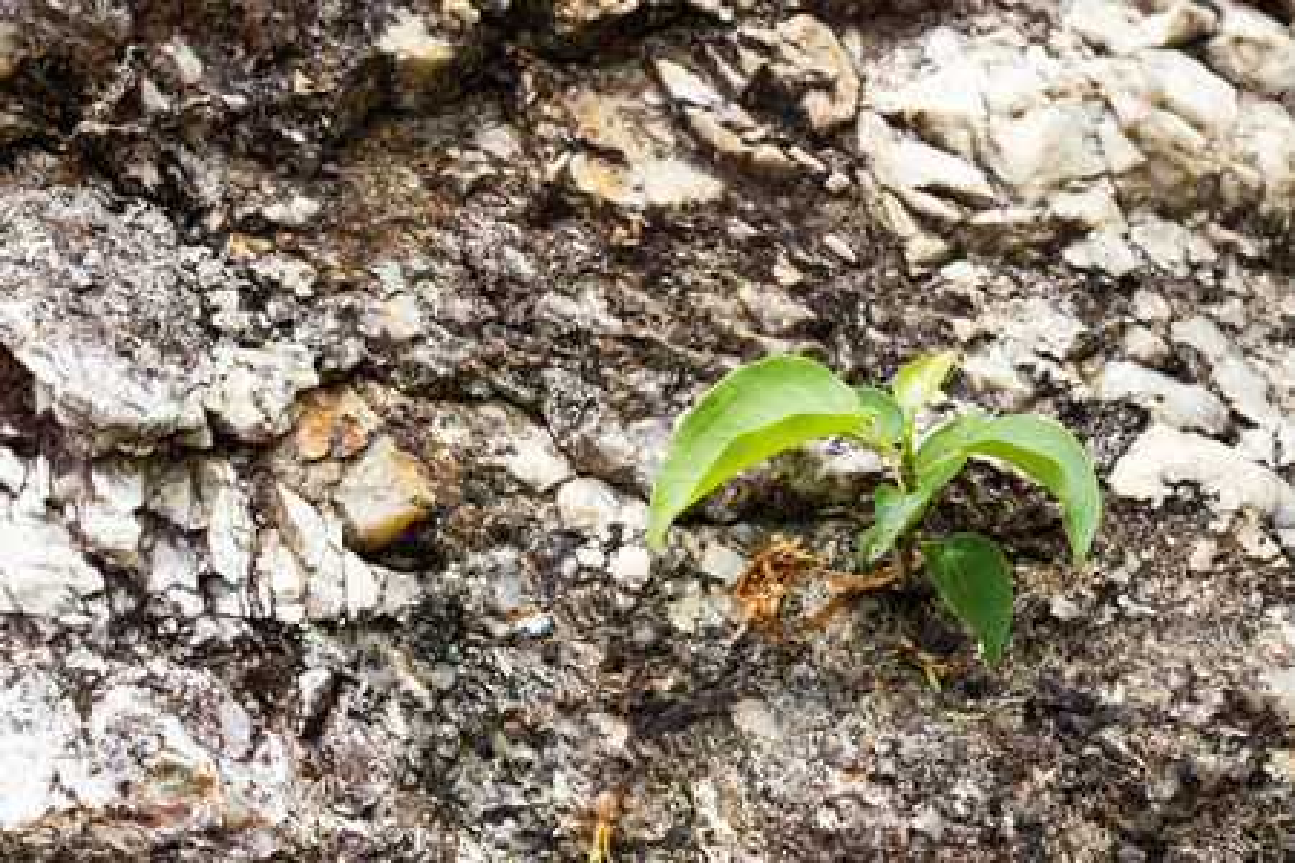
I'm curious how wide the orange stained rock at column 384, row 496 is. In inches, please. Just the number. 0.9
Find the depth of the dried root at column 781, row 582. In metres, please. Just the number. 0.446
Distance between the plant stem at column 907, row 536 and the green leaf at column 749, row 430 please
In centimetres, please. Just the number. 6.7
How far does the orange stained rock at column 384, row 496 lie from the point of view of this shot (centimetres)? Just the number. 43.4
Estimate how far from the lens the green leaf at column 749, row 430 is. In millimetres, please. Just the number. 393
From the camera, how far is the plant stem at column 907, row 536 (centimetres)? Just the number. 43.5
